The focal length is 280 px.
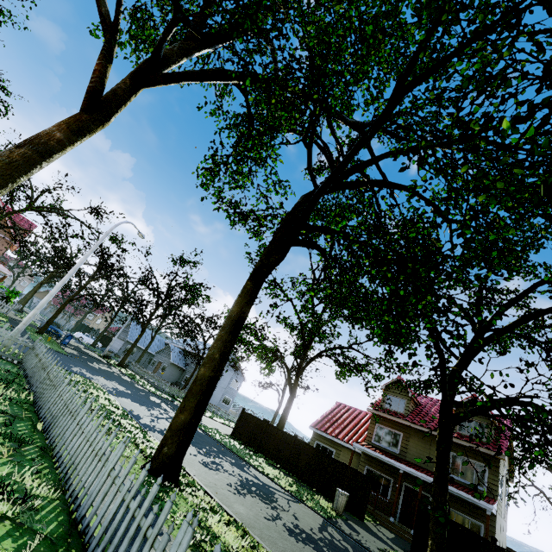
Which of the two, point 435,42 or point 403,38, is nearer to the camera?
point 403,38

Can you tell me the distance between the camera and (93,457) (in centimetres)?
445

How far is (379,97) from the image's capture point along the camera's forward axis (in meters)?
17.9

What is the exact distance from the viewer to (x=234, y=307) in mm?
9242

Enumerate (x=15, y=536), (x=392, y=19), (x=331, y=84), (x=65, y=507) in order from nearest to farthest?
(x=15, y=536) → (x=65, y=507) → (x=392, y=19) → (x=331, y=84)

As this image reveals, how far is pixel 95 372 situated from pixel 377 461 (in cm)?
2139

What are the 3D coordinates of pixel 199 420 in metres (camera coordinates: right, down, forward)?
(-2.16, 4.09, 7.82)

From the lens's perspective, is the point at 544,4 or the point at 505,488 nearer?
the point at 544,4

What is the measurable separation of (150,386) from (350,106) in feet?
99.7

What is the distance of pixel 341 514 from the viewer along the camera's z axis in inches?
531

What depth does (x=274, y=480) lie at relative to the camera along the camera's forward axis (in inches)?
556

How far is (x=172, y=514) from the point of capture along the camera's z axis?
5449 mm

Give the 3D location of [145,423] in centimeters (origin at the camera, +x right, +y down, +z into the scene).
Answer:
(-586, 660, 1238)

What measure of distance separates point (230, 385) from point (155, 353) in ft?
48.2

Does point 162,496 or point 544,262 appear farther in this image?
point 544,262

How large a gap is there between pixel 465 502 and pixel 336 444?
915cm

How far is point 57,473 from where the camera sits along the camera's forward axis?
187 inches

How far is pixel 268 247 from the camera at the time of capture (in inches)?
404

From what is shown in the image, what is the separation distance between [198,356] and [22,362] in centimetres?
2781

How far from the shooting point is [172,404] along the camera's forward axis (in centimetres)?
2419

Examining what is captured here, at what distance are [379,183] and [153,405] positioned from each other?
63.3ft

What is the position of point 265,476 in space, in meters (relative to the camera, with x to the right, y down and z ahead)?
(-0.56, 10.43, 14.36)

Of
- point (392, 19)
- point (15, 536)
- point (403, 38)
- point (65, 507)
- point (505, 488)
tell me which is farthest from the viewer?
point (505, 488)
